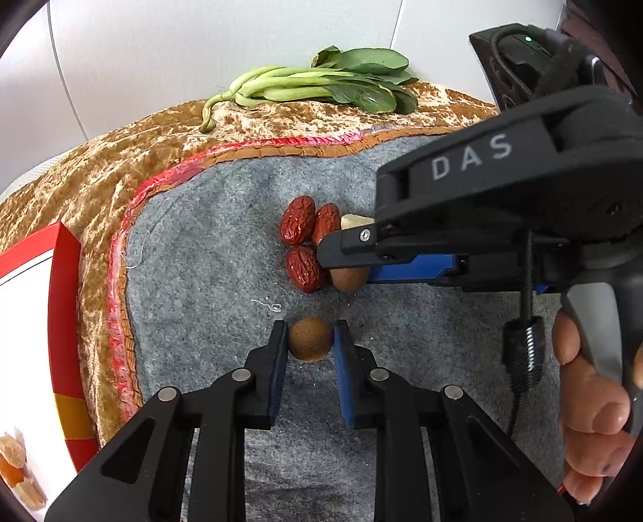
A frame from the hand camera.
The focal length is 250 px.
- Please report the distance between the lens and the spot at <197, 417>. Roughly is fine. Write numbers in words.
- Six centimetres.
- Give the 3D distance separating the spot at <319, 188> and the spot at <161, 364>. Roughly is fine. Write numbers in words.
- Fourteen centimetres.
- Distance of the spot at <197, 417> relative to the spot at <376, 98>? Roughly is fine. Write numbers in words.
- Twenty-seven centimetres.
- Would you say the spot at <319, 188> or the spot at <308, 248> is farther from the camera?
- The spot at <319, 188>.
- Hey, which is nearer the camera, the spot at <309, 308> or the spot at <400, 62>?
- The spot at <309, 308>.
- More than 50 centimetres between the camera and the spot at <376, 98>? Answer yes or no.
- No.
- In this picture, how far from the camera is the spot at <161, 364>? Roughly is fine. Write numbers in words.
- Ten centimetres.
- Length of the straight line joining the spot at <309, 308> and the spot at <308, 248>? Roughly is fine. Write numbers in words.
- Three centimetres.
